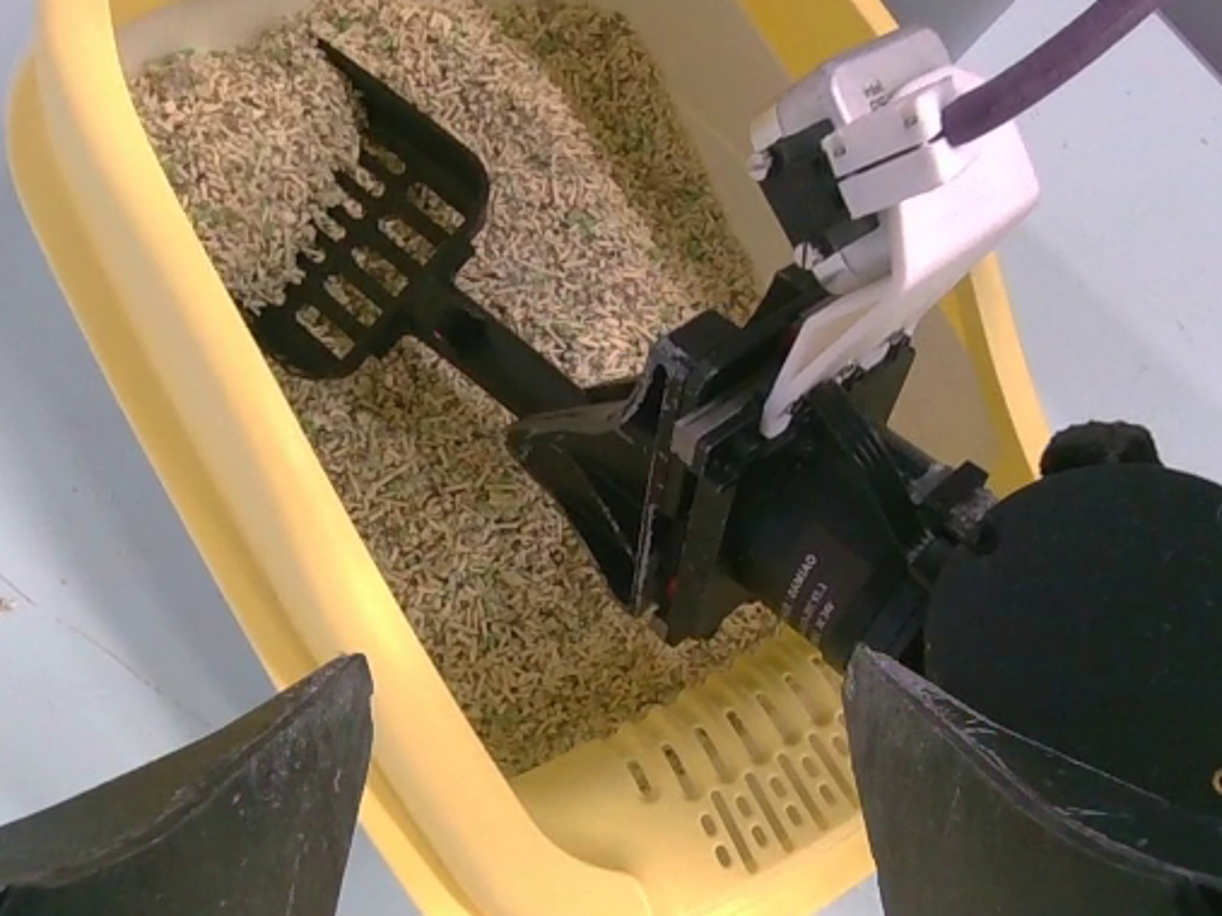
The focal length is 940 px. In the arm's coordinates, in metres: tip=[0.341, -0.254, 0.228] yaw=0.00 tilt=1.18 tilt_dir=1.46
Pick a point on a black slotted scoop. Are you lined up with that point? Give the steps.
Black slotted scoop: pixel (377, 283)
Where the gripper would land if lowered vertically: (467, 773)
Offset right in the image ≈ -0.044 m
Offset up in the image ≈ 0.178 m
Image right, in the arm's axes = (cos(yaw), sin(yaw)) = (cos(0.00), sin(0.00)) = (1.000, 0.000)
Image up, in the arm's axes = (-sin(yaw), cos(yaw)) = (0.000, 1.000)
Move = offset right · image right + offset up · image up = -0.044 · (1.000, 0.000) + 0.178 · (0.000, 1.000) = (-0.044, 0.178) m
Goal = tip + move = (0.341, -0.254) + (-0.044, 0.178) = (0.297, -0.076) m
Distance to move = √((-0.044)² + 0.178²) = 0.183 m
Lined up (within 0.02 m)? 0.183 ≥ 0.02, so no
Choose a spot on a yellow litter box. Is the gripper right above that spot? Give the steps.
Yellow litter box: pixel (613, 873)
Where the gripper would land if lowered vertically: (467, 773)
Offset right in the image ≈ 0.031 m
Offset up in the image ≈ -0.033 m
Image right, in the arm's axes = (cos(yaw), sin(yaw)) = (cos(0.00), sin(0.00)) = (1.000, 0.000)
Image up, in the arm's axes = (-sin(yaw), cos(yaw)) = (0.000, 1.000)
Move = offset right · image right + offset up · image up = 0.031 · (1.000, 0.000) + (-0.033) · (0.000, 1.000) = (0.031, -0.033) m
Goal = tip + move = (0.341, -0.254) + (0.031, -0.033) = (0.372, -0.287) m
Distance to move = √(0.031² + (-0.033)²) = 0.045 m
Lined up (within 0.02 m)? 0.045 ≥ 0.02, so no
